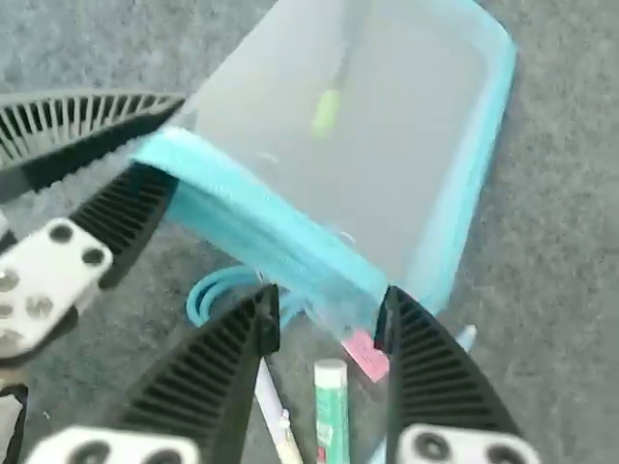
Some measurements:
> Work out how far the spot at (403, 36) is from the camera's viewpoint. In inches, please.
Estimated at 10.8 inches.
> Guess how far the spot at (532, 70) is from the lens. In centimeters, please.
Close to 28.0 centimeters.
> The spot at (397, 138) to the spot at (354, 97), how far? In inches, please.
Around 1.5 inches, point to point.
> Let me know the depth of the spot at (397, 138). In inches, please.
The camera is 10.8 inches from the spot at (397, 138).
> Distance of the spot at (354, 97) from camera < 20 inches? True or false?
true
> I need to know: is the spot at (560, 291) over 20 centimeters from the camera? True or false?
true
